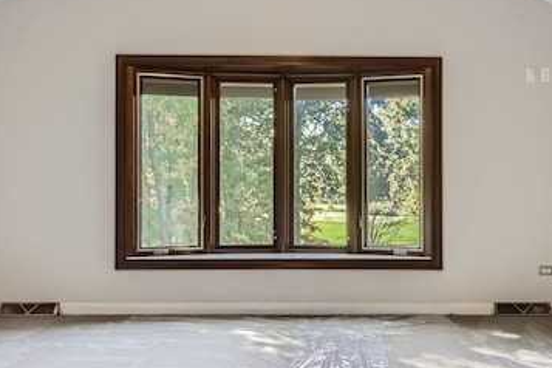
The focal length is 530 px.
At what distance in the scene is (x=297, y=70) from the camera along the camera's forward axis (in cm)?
442

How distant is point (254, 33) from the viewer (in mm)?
4300

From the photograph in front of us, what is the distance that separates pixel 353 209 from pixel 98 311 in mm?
2253

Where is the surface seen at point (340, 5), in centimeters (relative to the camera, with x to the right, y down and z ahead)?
(54, -147, 423)

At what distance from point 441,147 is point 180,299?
8.12ft

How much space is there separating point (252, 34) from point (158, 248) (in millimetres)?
1938

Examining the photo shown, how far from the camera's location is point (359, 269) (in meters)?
4.31

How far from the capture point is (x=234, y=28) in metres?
4.31

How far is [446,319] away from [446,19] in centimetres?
241

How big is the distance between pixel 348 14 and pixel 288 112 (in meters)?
0.96

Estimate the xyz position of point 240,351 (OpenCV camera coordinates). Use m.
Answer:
(-0.22, 1.09, 3.51)

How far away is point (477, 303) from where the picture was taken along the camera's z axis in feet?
13.9

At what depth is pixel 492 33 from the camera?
4.13m

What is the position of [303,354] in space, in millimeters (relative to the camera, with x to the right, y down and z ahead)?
(184, 1079, 3385)

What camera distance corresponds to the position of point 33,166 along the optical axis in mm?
4444

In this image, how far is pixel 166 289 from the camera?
444 centimetres

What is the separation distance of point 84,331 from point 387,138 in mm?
2793

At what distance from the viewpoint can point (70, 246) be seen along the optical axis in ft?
14.6
